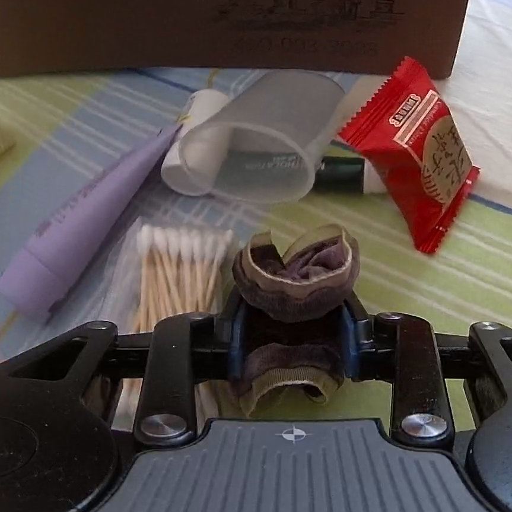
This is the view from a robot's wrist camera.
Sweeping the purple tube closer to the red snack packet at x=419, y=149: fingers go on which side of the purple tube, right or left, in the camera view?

Left.

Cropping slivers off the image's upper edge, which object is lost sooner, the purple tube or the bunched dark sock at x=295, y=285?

The purple tube.

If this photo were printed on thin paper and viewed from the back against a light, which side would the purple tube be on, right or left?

Right.

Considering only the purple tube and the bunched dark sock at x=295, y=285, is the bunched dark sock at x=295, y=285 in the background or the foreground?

The foreground.

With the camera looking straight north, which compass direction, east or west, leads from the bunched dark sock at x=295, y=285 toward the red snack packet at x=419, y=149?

East.

